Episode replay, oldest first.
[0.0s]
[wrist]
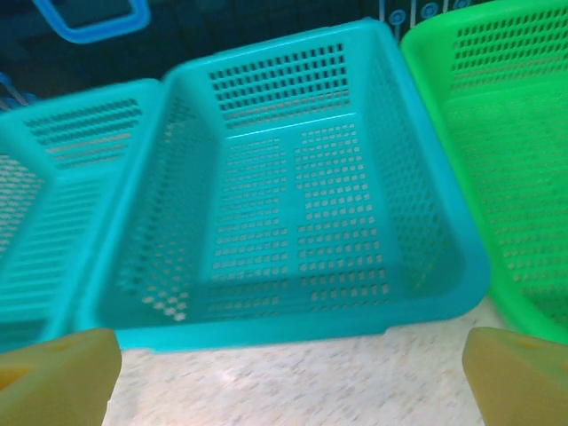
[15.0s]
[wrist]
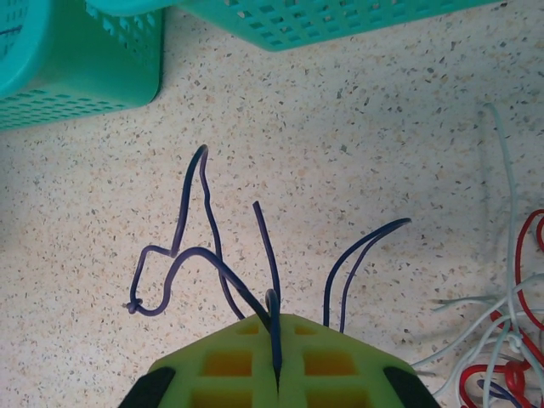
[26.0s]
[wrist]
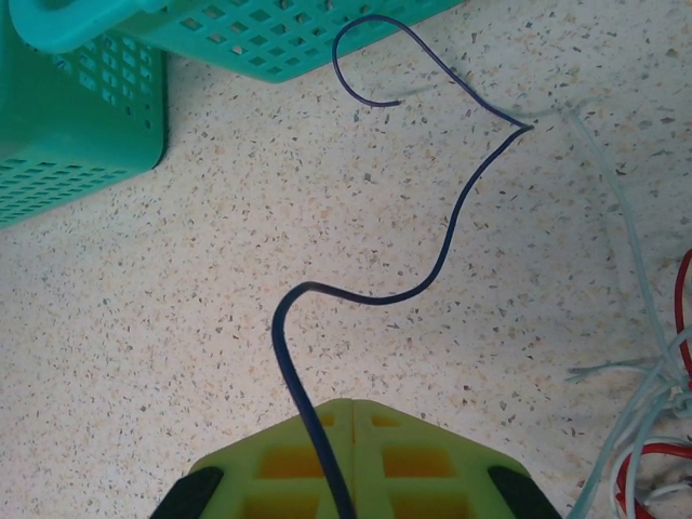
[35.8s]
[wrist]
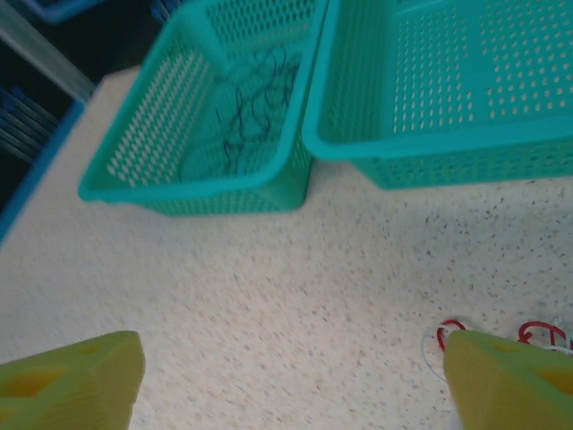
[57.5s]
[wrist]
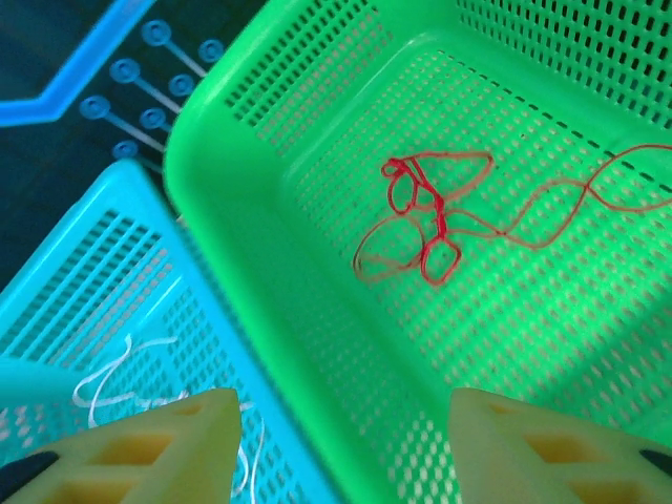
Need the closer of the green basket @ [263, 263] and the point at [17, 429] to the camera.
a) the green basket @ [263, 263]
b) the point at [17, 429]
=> a) the green basket @ [263, 263]
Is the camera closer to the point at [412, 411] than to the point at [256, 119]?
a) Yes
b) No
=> a) Yes
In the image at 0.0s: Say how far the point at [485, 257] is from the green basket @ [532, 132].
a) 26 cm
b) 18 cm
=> a) 26 cm
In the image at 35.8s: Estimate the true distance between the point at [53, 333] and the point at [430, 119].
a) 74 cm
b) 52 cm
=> b) 52 cm
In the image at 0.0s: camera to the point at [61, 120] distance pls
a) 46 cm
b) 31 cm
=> a) 46 cm
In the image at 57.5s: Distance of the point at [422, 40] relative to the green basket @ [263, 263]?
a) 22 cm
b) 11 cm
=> a) 22 cm
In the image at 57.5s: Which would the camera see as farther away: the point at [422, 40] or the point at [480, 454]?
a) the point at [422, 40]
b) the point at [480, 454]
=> a) the point at [422, 40]
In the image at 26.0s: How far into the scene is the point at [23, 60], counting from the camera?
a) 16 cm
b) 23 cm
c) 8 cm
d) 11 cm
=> a) 16 cm
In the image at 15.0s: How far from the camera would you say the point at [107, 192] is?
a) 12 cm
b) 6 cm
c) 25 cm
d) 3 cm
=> c) 25 cm
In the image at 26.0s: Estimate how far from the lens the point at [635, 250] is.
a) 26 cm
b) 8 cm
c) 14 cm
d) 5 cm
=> c) 14 cm
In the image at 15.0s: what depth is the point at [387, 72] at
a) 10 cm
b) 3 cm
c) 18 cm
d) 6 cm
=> c) 18 cm
